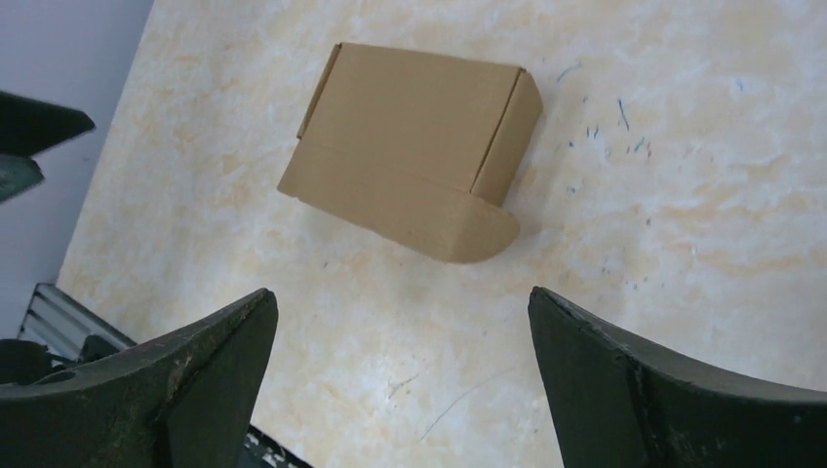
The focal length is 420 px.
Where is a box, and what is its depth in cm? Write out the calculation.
Location: (417, 126)
Opposite edges: (392, 240), (428, 53)
Size in the image = sqrt((428 - 392)^2 + (240 - 53)^2) = 190 px
Physical size ≈ 14.3 cm
Distance = focal length * physical size / size in the image = 420 * 14.3 / 190 = 31.6 cm
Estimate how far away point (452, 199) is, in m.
0.281
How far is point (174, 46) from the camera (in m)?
0.610
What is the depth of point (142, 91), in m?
0.628
